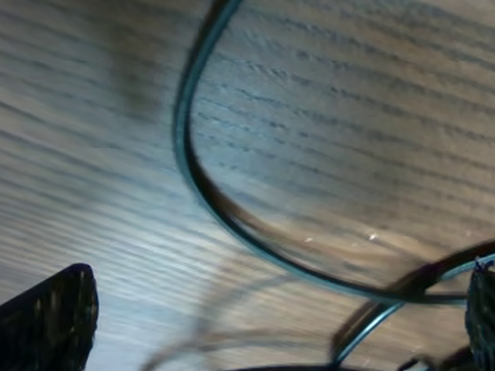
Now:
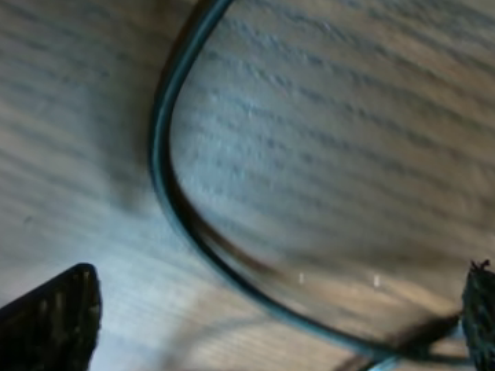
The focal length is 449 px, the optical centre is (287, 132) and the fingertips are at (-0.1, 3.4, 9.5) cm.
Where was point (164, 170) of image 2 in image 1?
[187, 154]
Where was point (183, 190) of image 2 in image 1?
[204, 170]
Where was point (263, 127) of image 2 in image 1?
[265, 111]
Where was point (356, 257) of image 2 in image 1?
[353, 216]
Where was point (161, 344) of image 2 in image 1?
[194, 309]
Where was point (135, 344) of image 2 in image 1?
[171, 311]
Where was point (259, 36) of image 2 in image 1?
[256, 38]
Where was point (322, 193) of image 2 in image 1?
[318, 162]
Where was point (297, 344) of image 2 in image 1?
[313, 298]
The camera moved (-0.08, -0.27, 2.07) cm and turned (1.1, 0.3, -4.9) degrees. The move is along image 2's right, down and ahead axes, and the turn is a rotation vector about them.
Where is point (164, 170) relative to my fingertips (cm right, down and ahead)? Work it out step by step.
Same point in image 1: (187, 154)
Lens distortion: small
Corrected for the turn = (187, 154) rotated by (-1.1, -0.3, 4.9) degrees = (183, 154)
Parallax in x = 183 - 164 = 19 px
Pixels from centre = 183 - 287 = -104 px
Depth = (focal length × move right - pixels from centre × move ahead) / parallax = (449 × (-0.08) - (-104) × 2.07) / 19 = (-35.92 - (-215.28)) / 19 = 179.36 / 19 = 9.4 cm
Right of the camera = (x - centre x) × depth / focal length = (164 - 287) × 9.4 / 449 = -2.6 cm
Down from the camera = (y - centre y) × depth / focal length = (170 - 132) × 9.4 / 449 = 0.8 cm
From the fingertips = (right, down, depth) - fingertips = (-2.6, 0.8, 9.4) - (-0.1, 3.4, 9.5) = (-2.5, -2.6, -0.1) cm
Is that point where the fingertips would close? no
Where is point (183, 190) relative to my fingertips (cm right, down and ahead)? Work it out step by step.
Same point in image 1: (204, 170)
Lens distortion: small
Corrected for the turn = (204, 170) rotated by (-1.1, -0.3, 4.9) degrees = (198, 171)
Parallax in y = 171 - 190 = -19 px
Pixels from centre = 171 - 132 = 39 px
Depth = (focal length × move down - pixels from centre × move ahead) / parallax = (449 × (-0.27) - 39 × 2.07) / (-19) = (-121.23 - 80.73) / (-19) = -201.96 / (-19) = 10.6 cm
Right of the camera = (x - centre x) × depth / focal length = (183 - 287) × 10.6 / 449 = -2.5 cm
Down from the camera = (y - centre y) × depth / focal length = (190 - 132) × 10.6 / 449 = 1.4 cm
From the fingertips = (right, down, depth) - fingertips = (-2.5, 1.4, 10.6) - (-0.1, 3.4, 9.5) = (-2.4, -2.0, 1.1) cm
Is that point where the fingertips would close? no
